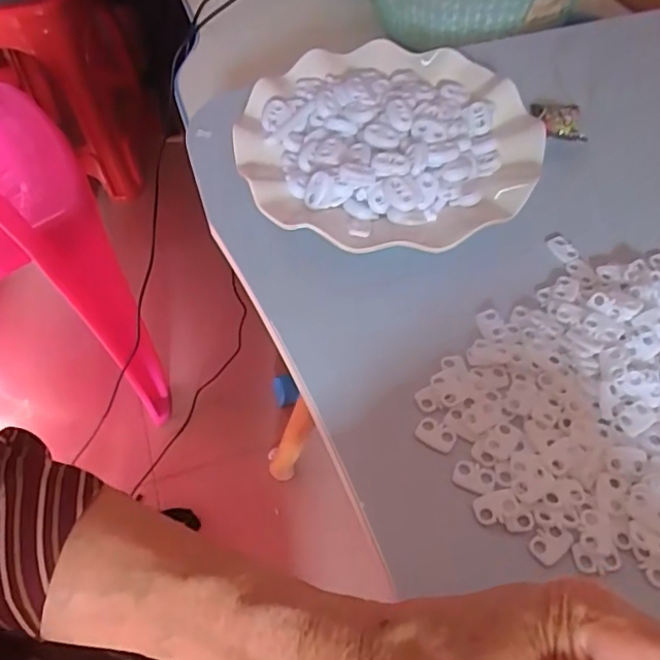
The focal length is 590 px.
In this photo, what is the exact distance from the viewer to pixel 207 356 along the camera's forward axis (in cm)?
110.3

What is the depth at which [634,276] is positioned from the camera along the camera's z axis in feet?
1.03

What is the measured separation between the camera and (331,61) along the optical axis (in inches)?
15.43

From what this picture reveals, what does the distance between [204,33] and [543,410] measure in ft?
1.79

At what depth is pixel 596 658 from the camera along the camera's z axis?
0.17 meters

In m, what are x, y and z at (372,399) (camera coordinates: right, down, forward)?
(0.029, 0.048, 0.406)

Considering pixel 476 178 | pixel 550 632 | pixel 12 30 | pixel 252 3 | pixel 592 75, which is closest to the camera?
pixel 550 632

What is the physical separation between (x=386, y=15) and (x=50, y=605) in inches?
21.39

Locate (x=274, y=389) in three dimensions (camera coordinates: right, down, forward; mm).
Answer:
(-101, 108, 1079)

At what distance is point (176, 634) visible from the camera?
0.718 ft

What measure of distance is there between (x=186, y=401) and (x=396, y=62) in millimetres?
862

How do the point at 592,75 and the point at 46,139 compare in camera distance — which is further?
the point at 46,139

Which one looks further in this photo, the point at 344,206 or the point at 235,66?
the point at 235,66

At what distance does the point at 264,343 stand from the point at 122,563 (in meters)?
0.80

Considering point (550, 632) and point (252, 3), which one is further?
point (252, 3)

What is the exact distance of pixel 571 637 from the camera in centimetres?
16.8

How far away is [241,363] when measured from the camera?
106.4 centimetres

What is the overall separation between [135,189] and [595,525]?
148.7 centimetres

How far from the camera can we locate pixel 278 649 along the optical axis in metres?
0.20

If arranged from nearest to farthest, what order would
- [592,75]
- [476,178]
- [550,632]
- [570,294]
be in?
[550,632] < [570,294] < [476,178] < [592,75]

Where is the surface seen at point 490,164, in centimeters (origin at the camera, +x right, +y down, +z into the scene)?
(9.5, -9.8, 34.9)

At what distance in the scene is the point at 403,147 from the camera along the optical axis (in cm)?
33.9

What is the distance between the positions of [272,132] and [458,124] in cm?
11.2
